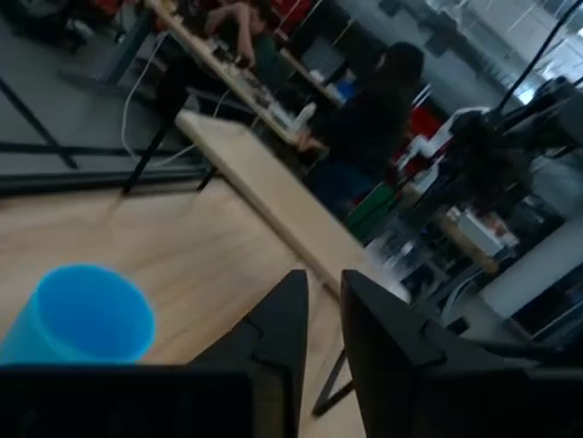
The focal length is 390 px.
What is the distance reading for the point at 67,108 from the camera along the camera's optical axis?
247.0 centimetres

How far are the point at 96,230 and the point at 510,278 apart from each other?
16.362 feet

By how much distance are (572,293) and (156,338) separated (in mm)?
5194

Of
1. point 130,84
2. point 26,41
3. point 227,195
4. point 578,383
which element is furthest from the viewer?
point 130,84

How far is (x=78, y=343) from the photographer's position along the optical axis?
1.031ft

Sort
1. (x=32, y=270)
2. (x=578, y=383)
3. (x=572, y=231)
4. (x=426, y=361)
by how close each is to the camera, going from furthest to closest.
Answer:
1. (x=572, y=231)
2. (x=32, y=270)
3. (x=426, y=361)
4. (x=578, y=383)

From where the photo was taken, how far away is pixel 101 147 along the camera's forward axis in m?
2.42

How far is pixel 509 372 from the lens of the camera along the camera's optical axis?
0.04 meters

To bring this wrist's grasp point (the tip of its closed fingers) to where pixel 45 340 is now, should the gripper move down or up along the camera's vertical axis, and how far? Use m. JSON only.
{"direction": "down", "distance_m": 0.051}

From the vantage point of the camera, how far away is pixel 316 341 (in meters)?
0.63

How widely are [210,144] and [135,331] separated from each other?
0.28 metres

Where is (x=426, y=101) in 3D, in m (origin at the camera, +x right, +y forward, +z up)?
(1.487, 4.312, 1.287)

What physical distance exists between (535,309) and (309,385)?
4.93m

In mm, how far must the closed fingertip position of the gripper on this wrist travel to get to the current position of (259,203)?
381

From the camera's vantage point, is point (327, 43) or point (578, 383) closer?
point (578, 383)

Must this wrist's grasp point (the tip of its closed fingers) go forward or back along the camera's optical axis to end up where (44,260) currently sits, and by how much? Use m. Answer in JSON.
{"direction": "forward", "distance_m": 0.272}

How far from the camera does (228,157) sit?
517 millimetres

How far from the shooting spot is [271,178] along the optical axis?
57.1 centimetres

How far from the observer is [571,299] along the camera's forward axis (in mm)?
4366

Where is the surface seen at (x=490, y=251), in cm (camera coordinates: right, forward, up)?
(119.0, 233.9, -19.3)

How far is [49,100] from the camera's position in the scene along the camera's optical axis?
239.7 centimetres

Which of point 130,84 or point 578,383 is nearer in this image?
point 578,383

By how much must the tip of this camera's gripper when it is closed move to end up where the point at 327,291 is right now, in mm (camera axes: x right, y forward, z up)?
(62, 691, -127)

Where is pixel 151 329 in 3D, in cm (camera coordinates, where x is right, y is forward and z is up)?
(-10.5, 29.3, -8.2)

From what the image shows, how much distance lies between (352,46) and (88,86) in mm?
2875

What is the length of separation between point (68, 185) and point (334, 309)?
0.50 m

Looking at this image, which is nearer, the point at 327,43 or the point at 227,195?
the point at 227,195
